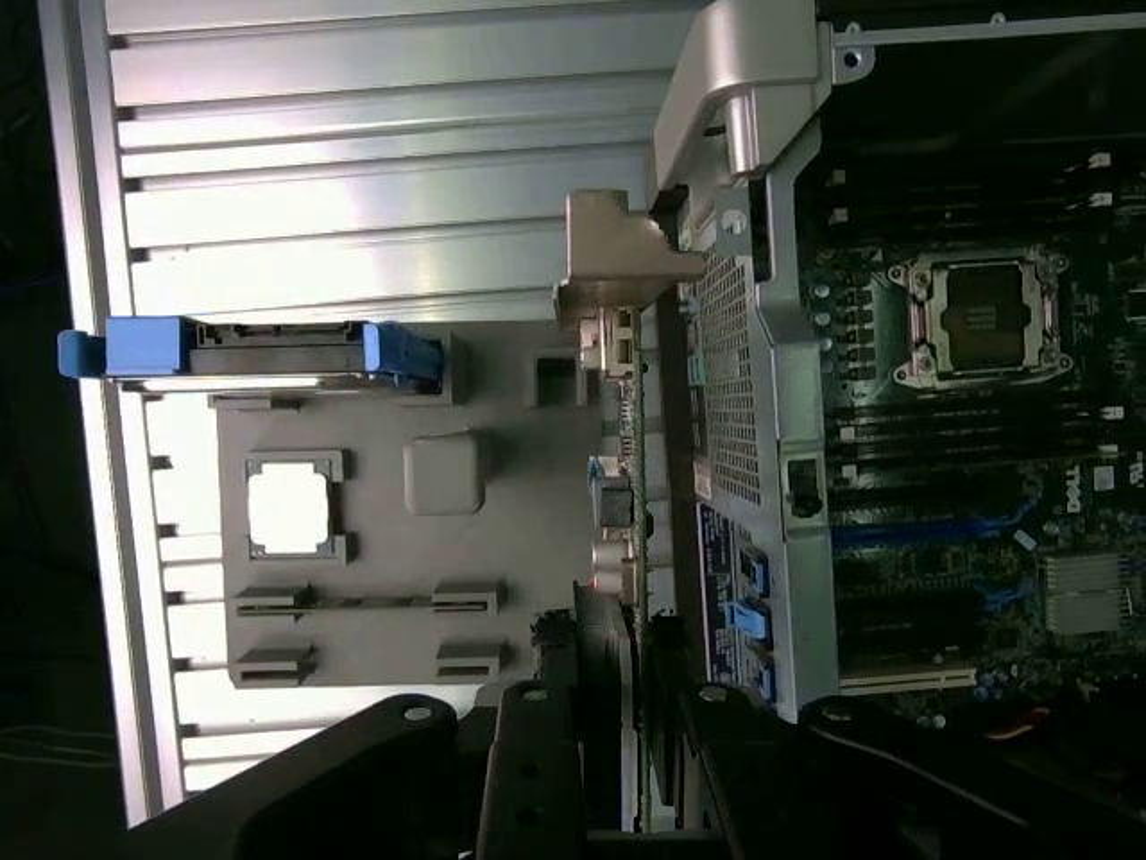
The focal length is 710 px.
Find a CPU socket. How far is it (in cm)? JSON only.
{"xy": [980, 305], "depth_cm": 38.6}
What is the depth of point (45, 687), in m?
1.29
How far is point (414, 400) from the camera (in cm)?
37.5
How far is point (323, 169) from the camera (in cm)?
40.2
